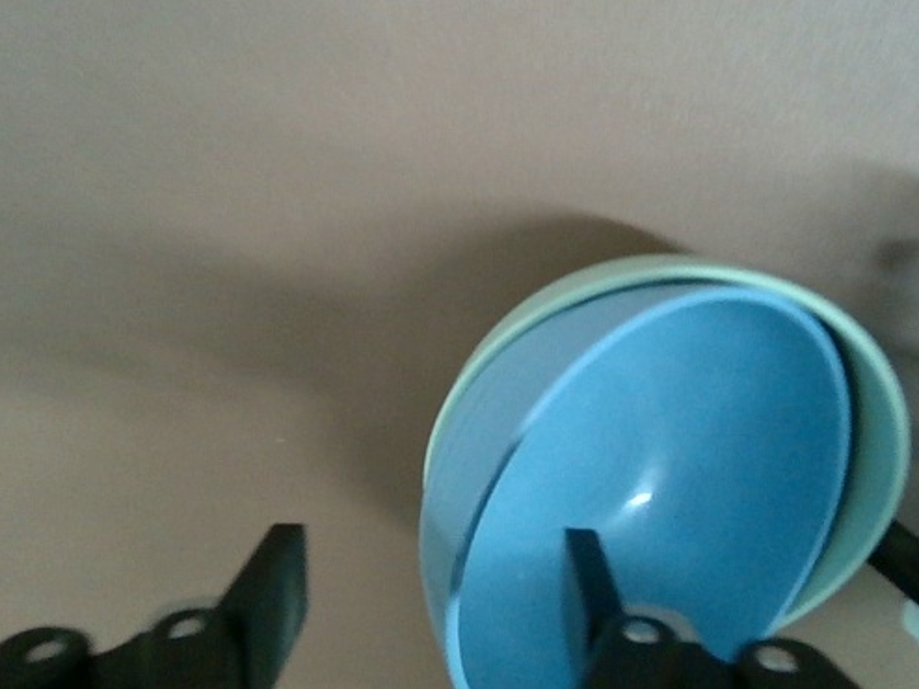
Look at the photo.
- Is the blue bowl at column 672, row 419 leftward or rightward of the gripper?
- For the blue bowl at column 672, row 419, it's right.
- I want to know the distance between the gripper fingertips and the green bowl at column 879, row 460. Measure in inches.
- The gap is 5.2 inches.
- Guess how far the blue bowl at column 672, row 419 is from the lens. Measure in inches.
- The camera is 8.8 inches from the blue bowl at column 672, row 419.
- camera image wise should i go up or down to be aiming at the blue bowl at column 672, row 419
- Shift up.
